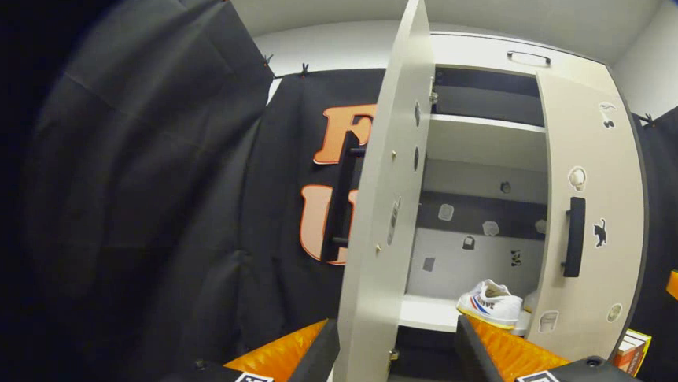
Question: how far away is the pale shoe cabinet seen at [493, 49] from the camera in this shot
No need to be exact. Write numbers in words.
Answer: forty-seven centimetres

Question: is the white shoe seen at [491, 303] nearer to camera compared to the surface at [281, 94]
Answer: yes

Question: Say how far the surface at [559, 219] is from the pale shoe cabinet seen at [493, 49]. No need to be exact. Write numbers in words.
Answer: fifty-two centimetres

